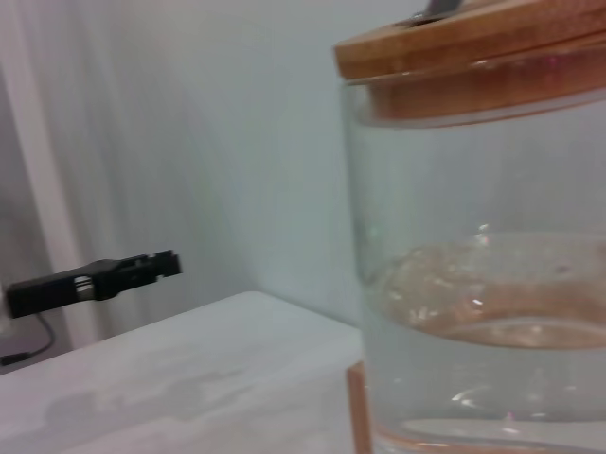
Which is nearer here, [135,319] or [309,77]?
[309,77]

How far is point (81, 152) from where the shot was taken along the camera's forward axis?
133.7 centimetres

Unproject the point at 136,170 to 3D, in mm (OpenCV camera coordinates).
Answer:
(-340, -114, 1133)

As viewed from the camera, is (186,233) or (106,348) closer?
(106,348)

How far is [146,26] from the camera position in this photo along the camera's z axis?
38.18 inches

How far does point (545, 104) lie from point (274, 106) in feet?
1.877

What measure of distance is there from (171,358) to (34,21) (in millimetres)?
1046

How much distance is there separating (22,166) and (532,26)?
1.528 meters

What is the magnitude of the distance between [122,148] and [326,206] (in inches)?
23.78

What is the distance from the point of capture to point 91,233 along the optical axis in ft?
4.653

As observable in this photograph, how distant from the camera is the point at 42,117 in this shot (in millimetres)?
1470

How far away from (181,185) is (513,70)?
0.853m

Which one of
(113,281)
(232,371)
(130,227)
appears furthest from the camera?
(130,227)

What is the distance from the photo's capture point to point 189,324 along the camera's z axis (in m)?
0.812

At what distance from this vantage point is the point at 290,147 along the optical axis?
75.2 centimetres

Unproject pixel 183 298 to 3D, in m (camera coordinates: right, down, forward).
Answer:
(-0.244, 0.135, 1.108)

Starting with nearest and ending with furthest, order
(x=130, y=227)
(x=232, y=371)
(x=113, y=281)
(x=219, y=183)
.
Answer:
(x=113, y=281) < (x=232, y=371) < (x=219, y=183) < (x=130, y=227)

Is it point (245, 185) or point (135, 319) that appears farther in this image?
point (135, 319)

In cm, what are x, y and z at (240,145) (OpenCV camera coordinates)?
(-10.0, -12.2, 83.7)

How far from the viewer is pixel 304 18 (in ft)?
2.217

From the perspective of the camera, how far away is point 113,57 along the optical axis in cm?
109.5

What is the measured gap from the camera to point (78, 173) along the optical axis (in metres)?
1.392

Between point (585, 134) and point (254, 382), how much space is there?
0.489 meters
